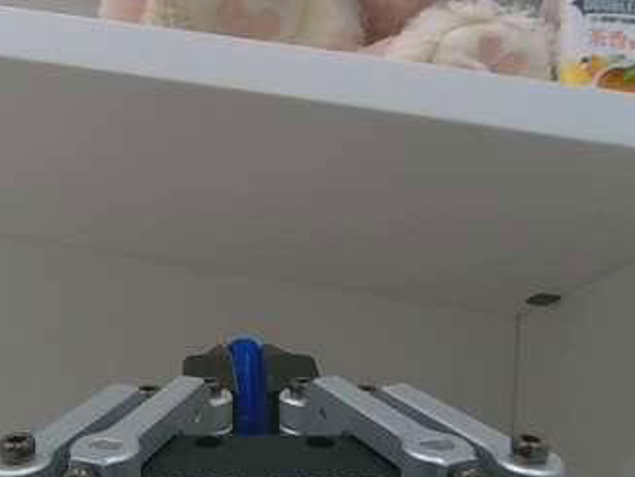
<question>I need the depth offset of the spot at pixel (x=546, y=386) relative to the spot at pixel (x=632, y=112), please. Answer in cm. Return JSON.</question>
<answer>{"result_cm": 16.5}</answer>
<question>Tell me the distance from the viewpoint to the spot at pixel (x=186, y=182). Answer in cm. Return JSON.</question>
<answer>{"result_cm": 30.1}</answer>
<question>Need the farther of the spot at pixel (x=389, y=274) and the spot at pixel (x=53, y=104) from the camera. Return JSON.</question>
<answer>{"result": "spot at pixel (x=389, y=274)"}</answer>
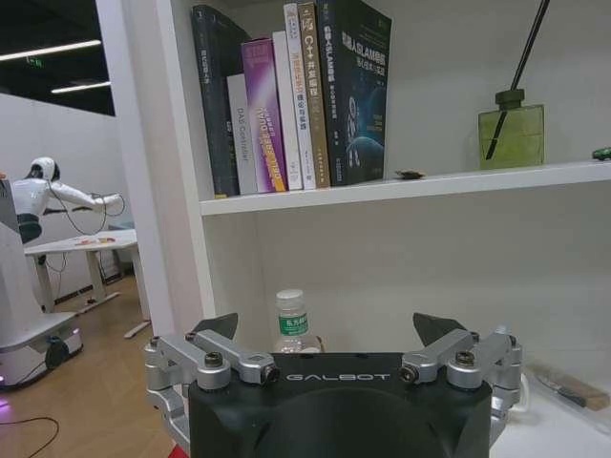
<question>Tell me the distance from the viewpoint to the spot at pixel (x=145, y=66). Answer in cm. Return JSON.</question>
<answer>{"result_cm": 69.9}</answer>
<question>Need the farther of the spot at pixel (x=29, y=31) and the spot at pixel (x=31, y=377) from the camera. Return JSON.</question>
<answer>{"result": "spot at pixel (x=29, y=31)"}</answer>
